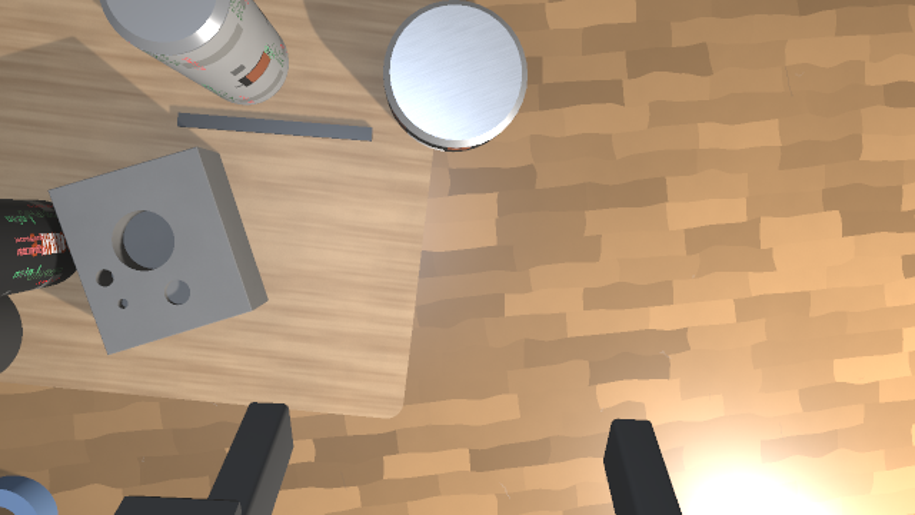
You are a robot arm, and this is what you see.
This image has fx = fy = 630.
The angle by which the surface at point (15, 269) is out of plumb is 0°.
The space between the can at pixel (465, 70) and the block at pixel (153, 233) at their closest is 11 cm.
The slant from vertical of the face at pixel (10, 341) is 8°.
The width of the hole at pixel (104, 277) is 1 cm.
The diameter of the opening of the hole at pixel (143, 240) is 3 cm.
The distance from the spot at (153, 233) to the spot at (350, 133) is 13 cm.
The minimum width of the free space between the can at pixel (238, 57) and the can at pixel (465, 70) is 6 cm.
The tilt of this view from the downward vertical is 6°.
